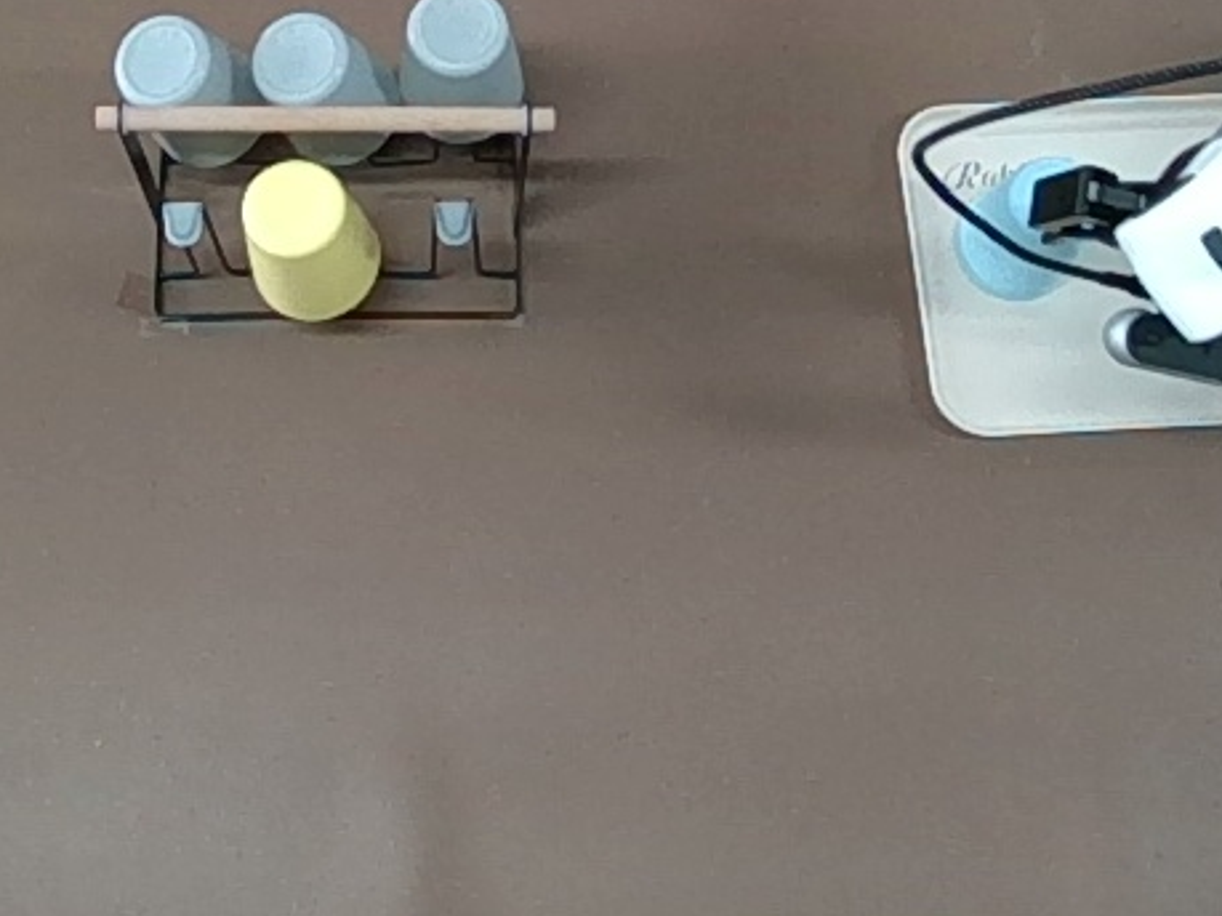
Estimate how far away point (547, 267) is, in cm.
111.8
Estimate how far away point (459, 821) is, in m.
1.01
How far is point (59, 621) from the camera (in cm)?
104.6
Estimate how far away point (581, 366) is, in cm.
109.9
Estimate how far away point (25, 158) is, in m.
1.14
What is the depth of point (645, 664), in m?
1.04
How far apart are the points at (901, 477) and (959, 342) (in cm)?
9.7
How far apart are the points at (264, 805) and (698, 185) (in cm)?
47.5
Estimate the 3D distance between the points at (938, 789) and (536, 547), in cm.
27.1
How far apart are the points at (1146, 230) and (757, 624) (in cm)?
36.8
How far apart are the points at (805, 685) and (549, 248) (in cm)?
31.0
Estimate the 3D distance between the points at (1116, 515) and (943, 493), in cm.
10.5
